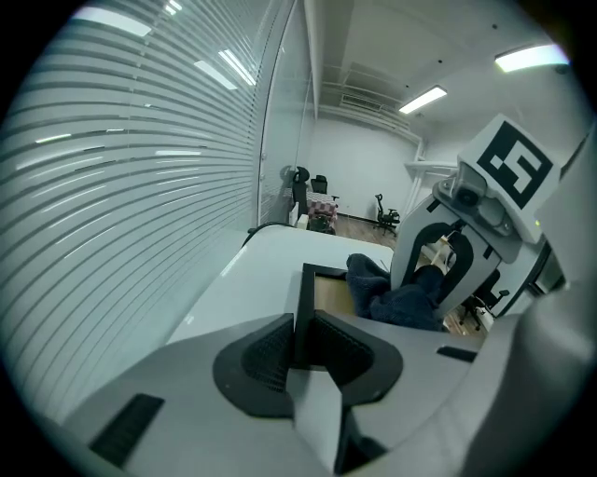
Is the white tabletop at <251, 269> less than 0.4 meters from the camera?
Yes
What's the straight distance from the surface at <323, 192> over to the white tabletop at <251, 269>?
3.48 meters
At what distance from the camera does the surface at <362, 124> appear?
2.70 meters
